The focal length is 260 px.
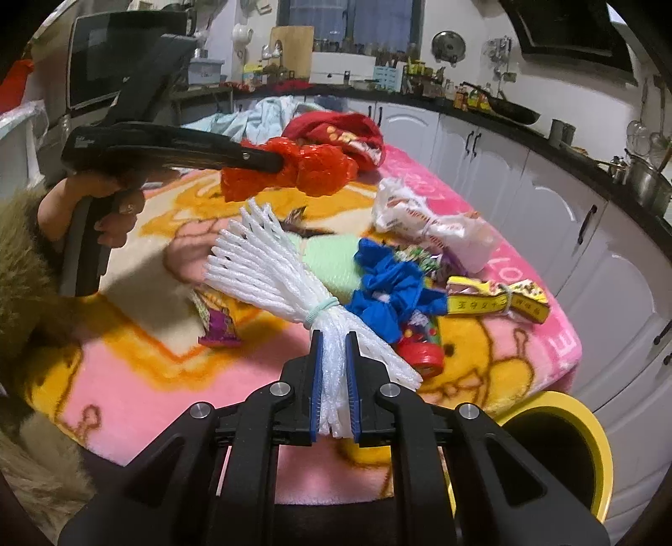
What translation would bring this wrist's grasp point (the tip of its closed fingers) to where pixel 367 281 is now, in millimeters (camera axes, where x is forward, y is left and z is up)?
(58, -24, 32)

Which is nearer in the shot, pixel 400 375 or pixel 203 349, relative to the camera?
pixel 400 375

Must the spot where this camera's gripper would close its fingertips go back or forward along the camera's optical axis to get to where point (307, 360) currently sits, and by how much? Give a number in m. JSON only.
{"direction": "back", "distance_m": 0.033}

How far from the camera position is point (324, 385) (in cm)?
10.6

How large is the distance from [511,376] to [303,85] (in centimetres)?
156.8

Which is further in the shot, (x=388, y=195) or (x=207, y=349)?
(x=388, y=195)

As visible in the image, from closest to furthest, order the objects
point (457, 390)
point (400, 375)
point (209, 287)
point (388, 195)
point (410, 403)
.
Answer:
point (410, 403), point (400, 375), point (457, 390), point (209, 287), point (388, 195)

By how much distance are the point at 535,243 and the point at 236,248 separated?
36.98 inches

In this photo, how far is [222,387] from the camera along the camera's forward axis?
0.155 meters

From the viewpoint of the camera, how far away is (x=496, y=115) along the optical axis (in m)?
0.909

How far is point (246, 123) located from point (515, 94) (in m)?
1.790

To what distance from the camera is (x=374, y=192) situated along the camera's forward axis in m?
0.416

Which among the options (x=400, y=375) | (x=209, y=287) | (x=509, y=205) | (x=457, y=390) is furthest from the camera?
(x=509, y=205)

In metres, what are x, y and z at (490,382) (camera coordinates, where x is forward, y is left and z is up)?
(0.167, -0.126, -0.086)

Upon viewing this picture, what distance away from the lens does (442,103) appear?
1.364 meters

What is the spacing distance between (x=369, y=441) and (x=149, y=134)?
182 millimetres

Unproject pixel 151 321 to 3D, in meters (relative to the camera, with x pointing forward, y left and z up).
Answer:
(0.186, 0.163, -0.041)

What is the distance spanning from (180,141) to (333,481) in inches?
8.90

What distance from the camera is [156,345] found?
0.170m

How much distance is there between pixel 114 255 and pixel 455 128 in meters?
1.530

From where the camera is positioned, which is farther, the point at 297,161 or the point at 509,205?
the point at 509,205

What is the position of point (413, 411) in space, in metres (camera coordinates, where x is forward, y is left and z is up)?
(0.067, -0.024, -0.041)

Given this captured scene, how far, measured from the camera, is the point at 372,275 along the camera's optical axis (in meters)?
0.195

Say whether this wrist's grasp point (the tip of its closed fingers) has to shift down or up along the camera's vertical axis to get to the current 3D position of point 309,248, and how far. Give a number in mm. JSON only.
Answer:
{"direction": "up", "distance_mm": 60}

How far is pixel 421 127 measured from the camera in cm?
132.9

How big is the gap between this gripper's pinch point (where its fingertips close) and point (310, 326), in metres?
0.018

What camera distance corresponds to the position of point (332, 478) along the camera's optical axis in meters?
0.121
